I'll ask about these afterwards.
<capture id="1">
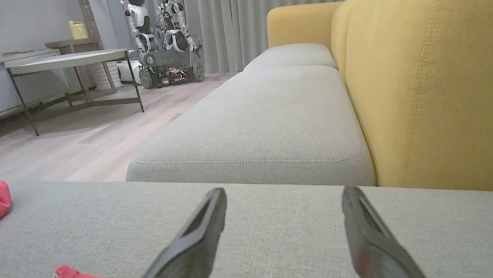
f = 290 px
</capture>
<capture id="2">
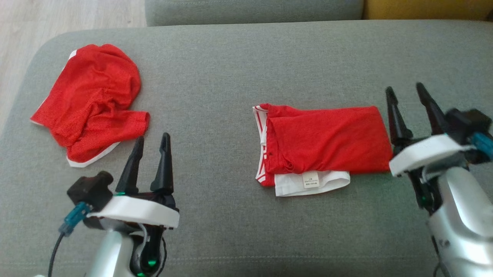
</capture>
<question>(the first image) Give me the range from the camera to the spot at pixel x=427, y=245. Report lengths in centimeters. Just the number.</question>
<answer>26.0</answer>
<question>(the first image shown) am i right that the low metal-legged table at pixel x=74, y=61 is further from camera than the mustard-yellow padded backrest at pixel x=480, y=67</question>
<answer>yes</answer>
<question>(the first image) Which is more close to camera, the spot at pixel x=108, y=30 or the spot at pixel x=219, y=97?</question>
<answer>spot at pixel x=219, y=97</answer>
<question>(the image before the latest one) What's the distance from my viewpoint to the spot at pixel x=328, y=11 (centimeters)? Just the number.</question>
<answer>252.6</answer>
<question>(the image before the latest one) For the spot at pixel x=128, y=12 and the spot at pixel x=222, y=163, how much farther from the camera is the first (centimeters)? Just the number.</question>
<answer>289.7</answer>
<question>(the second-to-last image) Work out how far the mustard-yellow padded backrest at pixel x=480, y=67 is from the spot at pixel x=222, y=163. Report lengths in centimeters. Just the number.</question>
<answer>47.0</answer>
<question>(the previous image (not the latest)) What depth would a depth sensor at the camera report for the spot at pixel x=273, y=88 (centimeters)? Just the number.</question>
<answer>102.4</answer>
